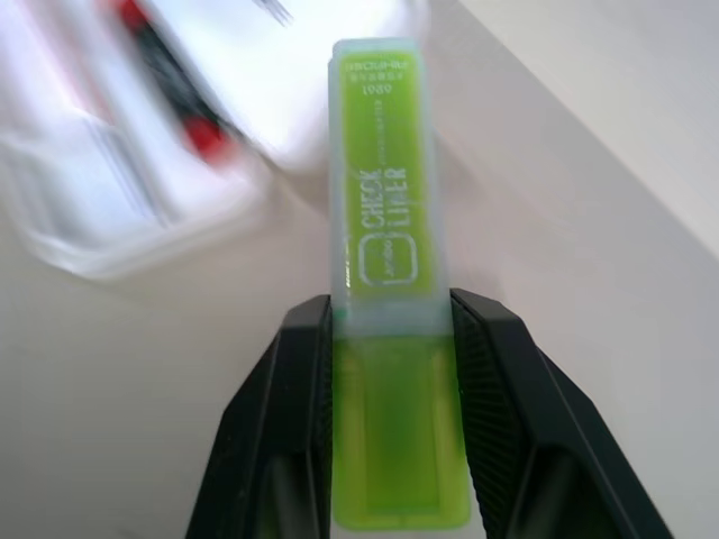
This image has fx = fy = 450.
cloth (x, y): no cloth in view
